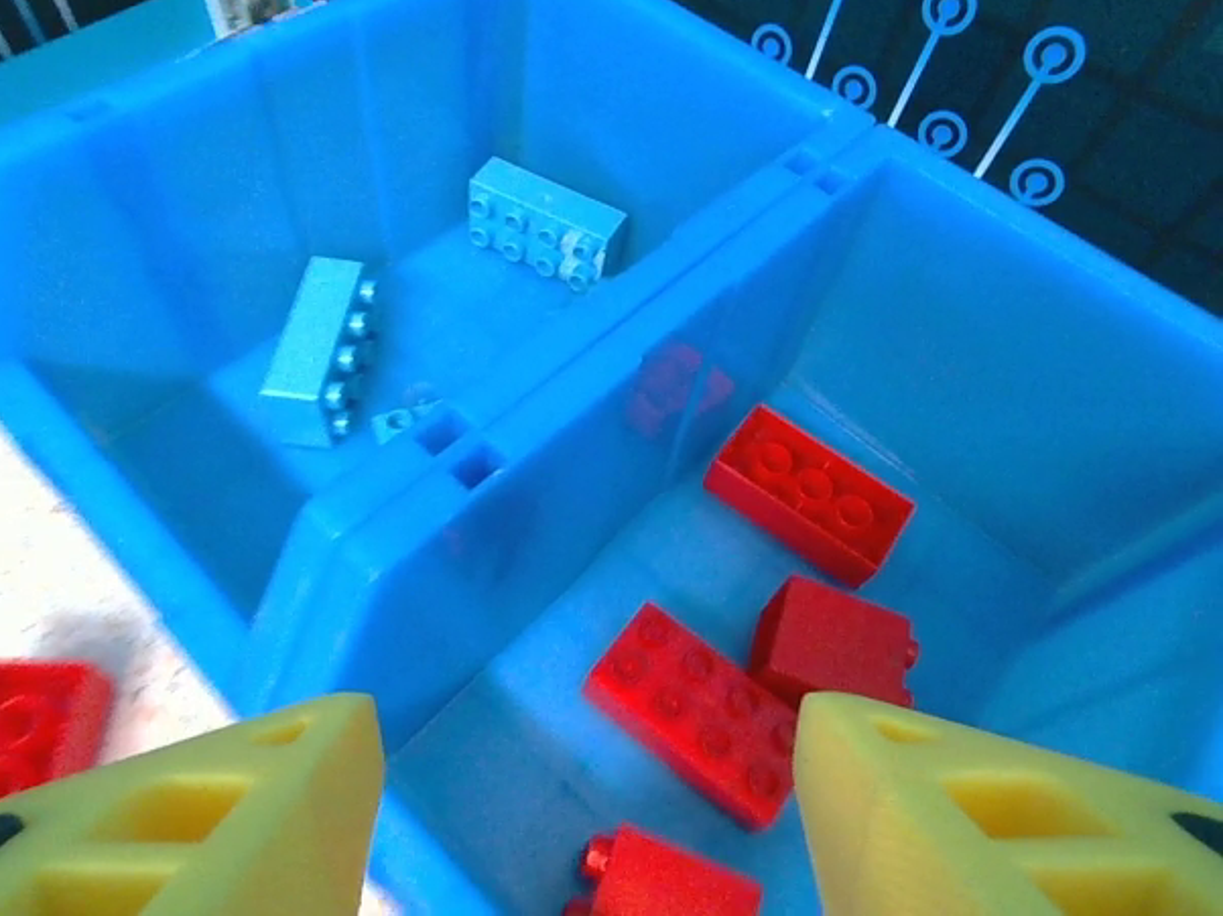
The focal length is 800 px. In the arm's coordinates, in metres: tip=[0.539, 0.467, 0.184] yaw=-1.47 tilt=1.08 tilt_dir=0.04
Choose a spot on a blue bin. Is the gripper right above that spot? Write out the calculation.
Blue bin: pixel (535, 439)
Where the gripper would land: (526, 882)
Error right in the picture ≈ -0.006 m
Error up in the picture ≈ 0.072 m
Picture right, in the arm's axes = (cos(yaw), sin(yaw)) = (cos(-1.47), sin(-1.47)) = (0.101, -0.995)
Picture up, in the arm's axes = (-sin(yaw), cos(yaw)) = (0.995, 0.101)
Move = error right × picture right + error up × picture up = -0.006 × (0.101, -0.995) + 0.072 × (0.995, 0.101) = (0.071, 0.013) m
Target = tip + move = (0.539, 0.467) + (0.071, 0.013) = (0.610, 0.480) m
Length of the move = √(0.071² + 0.013²) = 0.072 m
Lined up (within 0.02 m)? 0.072 ≥ 0.02, so no
